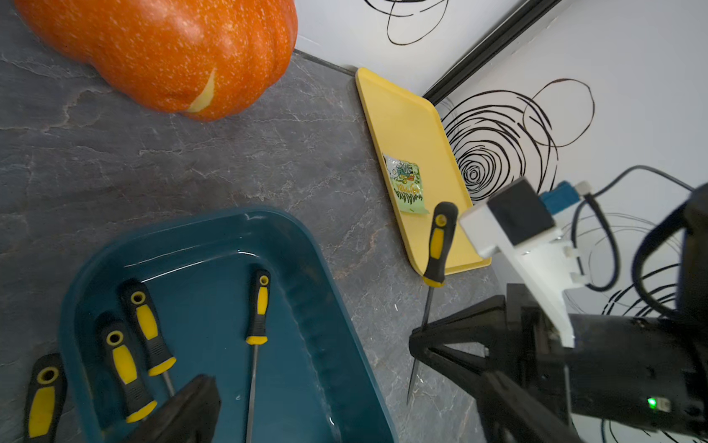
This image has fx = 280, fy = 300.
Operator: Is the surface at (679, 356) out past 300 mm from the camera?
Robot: No
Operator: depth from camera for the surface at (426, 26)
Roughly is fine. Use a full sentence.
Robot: The camera sees the surface at (426, 26) at a depth of 549 mm.
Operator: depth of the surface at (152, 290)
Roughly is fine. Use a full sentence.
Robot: Measured from the camera, the surface at (152, 290) is 208 mm away.
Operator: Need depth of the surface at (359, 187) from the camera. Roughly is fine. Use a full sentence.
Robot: The image puts the surface at (359, 187) at a depth of 420 mm.
